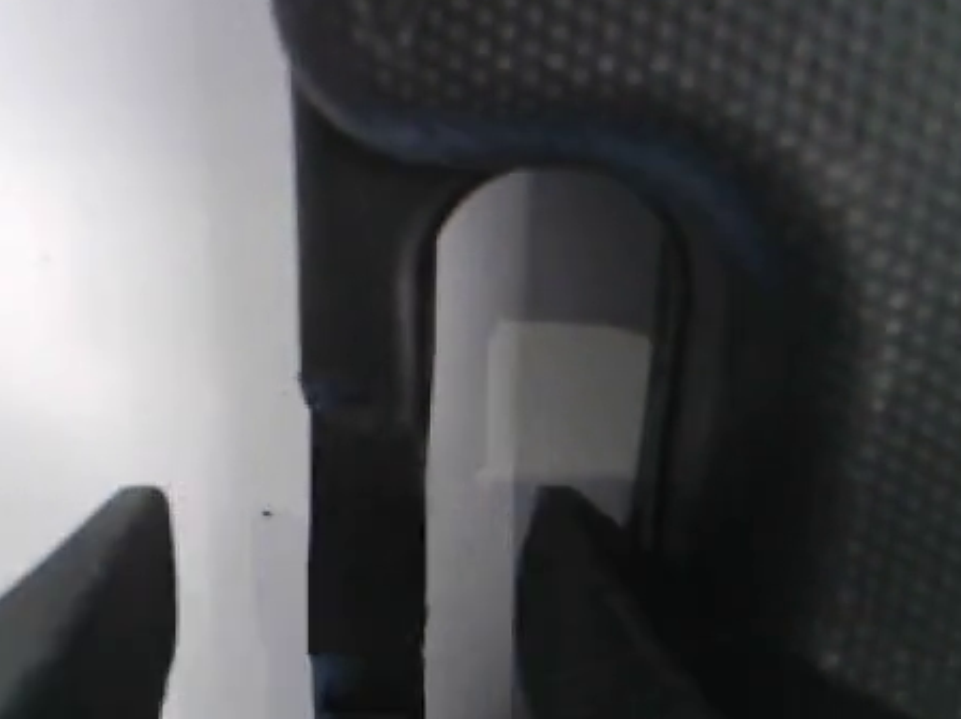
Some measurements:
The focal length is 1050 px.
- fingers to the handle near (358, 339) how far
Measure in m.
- Approximately 0.034m
